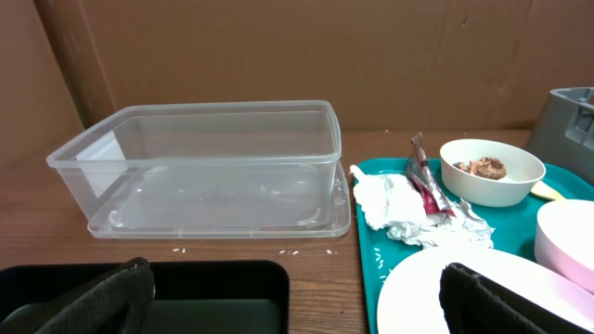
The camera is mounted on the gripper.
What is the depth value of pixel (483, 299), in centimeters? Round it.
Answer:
7 centimetres.
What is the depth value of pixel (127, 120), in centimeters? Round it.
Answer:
44 centimetres.
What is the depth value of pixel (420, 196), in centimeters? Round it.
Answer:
35 centimetres.
